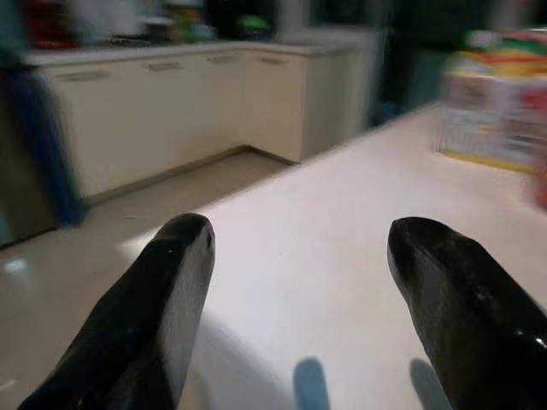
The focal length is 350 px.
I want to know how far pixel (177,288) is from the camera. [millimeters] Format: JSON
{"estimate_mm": 69}

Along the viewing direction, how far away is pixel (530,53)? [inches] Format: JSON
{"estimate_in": 17.9}

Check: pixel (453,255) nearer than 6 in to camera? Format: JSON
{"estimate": true}

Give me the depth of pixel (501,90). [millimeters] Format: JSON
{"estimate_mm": 429}

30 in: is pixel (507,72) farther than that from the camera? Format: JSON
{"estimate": false}

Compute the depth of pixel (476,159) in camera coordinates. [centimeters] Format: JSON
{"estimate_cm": 47.4}

